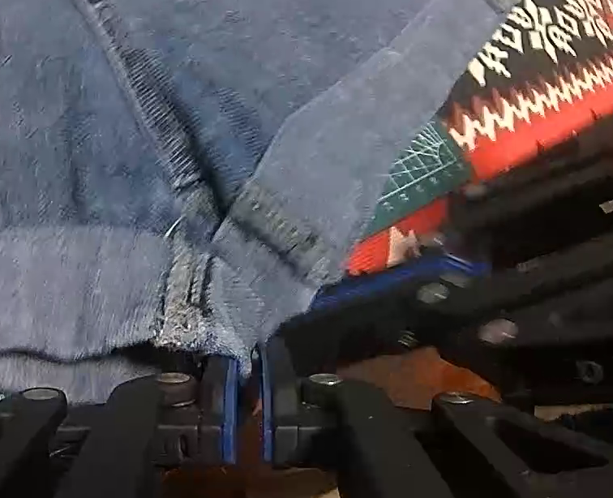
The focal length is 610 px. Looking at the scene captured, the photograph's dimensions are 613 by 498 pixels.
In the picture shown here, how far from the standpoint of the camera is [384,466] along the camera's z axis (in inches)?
3.17

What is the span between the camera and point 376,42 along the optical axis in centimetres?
26.1

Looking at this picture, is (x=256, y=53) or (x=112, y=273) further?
(x=256, y=53)

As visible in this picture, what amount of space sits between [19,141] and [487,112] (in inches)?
8.71

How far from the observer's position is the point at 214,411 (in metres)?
0.11

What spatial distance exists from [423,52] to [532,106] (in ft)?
0.28

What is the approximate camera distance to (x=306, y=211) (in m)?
0.18

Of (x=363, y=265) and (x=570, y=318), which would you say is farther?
(x=363, y=265)

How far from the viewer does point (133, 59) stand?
18.9 cm

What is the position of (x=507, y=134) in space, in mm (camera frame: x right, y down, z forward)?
(103, -56, 290)

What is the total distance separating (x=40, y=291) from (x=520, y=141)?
0.24 meters

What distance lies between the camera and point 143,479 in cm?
7.4

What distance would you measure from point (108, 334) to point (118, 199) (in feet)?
0.15

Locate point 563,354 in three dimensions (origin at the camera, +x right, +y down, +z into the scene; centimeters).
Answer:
(5.1, 2.1, 11.0)

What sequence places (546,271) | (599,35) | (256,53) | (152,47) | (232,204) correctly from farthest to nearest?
(599,35) > (256,53) > (152,47) > (232,204) > (546,271)

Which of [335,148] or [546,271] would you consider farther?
[335,148]

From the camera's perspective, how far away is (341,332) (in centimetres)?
16.1

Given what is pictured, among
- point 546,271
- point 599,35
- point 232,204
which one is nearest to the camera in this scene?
point 546,271

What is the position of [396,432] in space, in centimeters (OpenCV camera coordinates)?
(1.5, 2.9, 9.2)

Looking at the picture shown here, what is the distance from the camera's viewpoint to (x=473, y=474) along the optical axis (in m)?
0.08

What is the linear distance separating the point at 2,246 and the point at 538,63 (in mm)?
321

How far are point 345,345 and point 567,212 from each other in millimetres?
74

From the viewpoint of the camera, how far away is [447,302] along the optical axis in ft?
0.46
